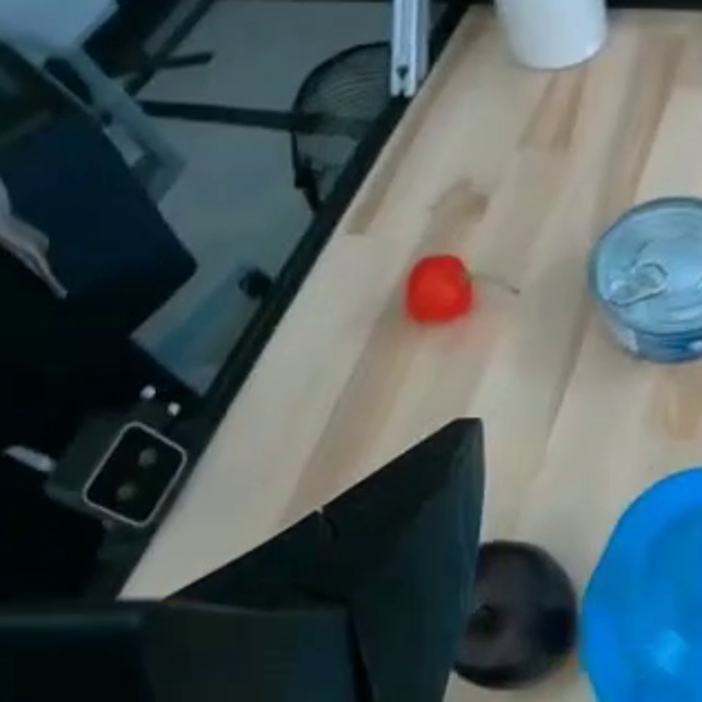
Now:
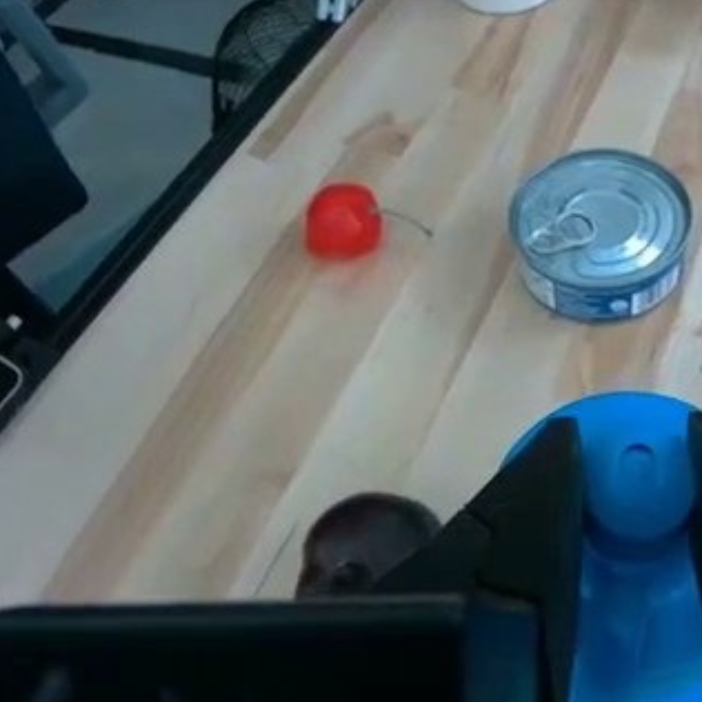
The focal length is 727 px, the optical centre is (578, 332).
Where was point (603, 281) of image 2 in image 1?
[680, 325]
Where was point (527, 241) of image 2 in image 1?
[607, 294]
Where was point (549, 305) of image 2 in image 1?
[633, 351]
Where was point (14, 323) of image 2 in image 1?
[174, 409]
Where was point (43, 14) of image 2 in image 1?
[133, 91]
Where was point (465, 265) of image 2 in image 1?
[551, 318]
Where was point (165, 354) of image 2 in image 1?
[299, 424]
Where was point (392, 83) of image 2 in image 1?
[466, 150]
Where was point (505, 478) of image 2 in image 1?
on the gripper
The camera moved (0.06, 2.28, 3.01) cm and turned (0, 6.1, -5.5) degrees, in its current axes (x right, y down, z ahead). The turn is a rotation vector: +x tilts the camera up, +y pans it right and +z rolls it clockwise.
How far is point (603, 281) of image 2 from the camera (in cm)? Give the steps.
In image 1: (680, 325)
Lens distortion: small
Without the rotation = (680, 325) rotated by (0, -6.1, 5.5) degrees = (602, 331)
Parallax in y = 331 - 281 = 50 px
Pixels from centre = 331 - 332 = -1 px
Depth = (focal length × move down - pixels from centre × move ahead) / parallax = (727 × 2.28 - (-1) × 3.01) / 50 = (1657.56 - (-3.01)) / 50 = 1660.57 / 50 = 33.2 cm
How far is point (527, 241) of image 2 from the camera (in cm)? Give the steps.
In image 1: (607, 294)
Lens distortion: small
Without the rotation = (607, 294) rotated by (0, -6.1, 5.5) degrees = (533, 293)
Parallax in y = 293 - 241 = 52 px
Pixels from centre = 293 - 332 = -39 px
Depth = (focal length × move down - pixels from centre × move ahead) / parallax = (727 × 2.28 - (-39) × 3.01) / 52 = (1657.56 - (-117.39)) / 52 = 1774.95 / 52 = 34.1 cm
